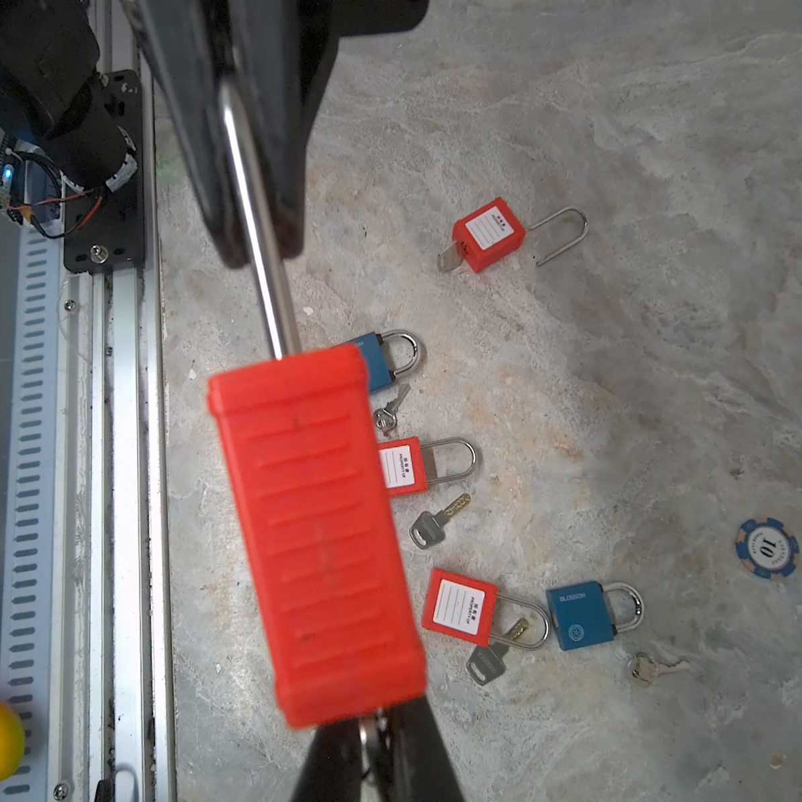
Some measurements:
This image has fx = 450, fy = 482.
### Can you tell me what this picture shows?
A gripper's camera looks down on a grey, stone-patterned surface scattered with red and blue padlocks, keys and a poker chip, with a red padlock held up close and metal rails along the left side.

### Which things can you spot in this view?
I can see red padlocks, blue padlocks, keys, a poker chip, metal rails, black gripper parts, some wires and part of a round yellow-orange object.

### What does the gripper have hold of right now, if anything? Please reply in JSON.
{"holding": "red padlock"}

### How far into the scene is the poker chip at (766, 548), counting from the camera? Round it. Don't use digits.
Thirty-two centimetres

### How much jaw opening does the poker chip at (766, 548) require? Round it. Don't use digits.
Four centimetres

### Find the depth of the key at (369, 731). Round it. Don't use digits.
Seven centimetres

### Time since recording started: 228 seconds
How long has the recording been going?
It has been going for 228 seconds.

